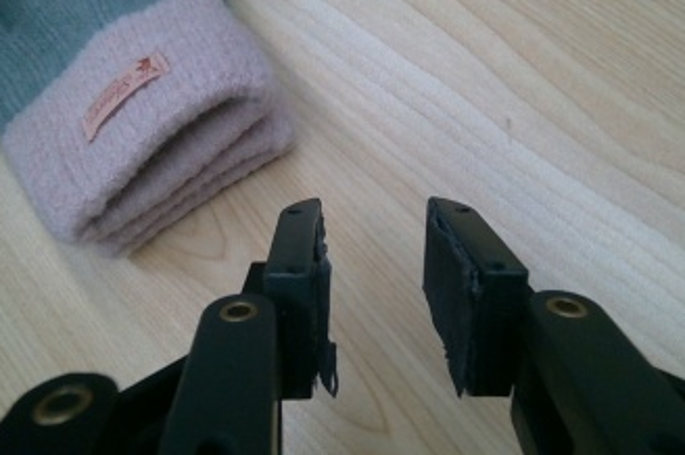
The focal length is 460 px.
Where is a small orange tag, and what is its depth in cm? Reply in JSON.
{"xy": [149, 67], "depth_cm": 13.1}
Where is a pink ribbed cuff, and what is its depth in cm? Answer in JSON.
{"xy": [199, 128], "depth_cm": 13.4}
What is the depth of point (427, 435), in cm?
13.5
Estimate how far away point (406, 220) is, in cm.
15.3
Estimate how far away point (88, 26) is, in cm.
16.5
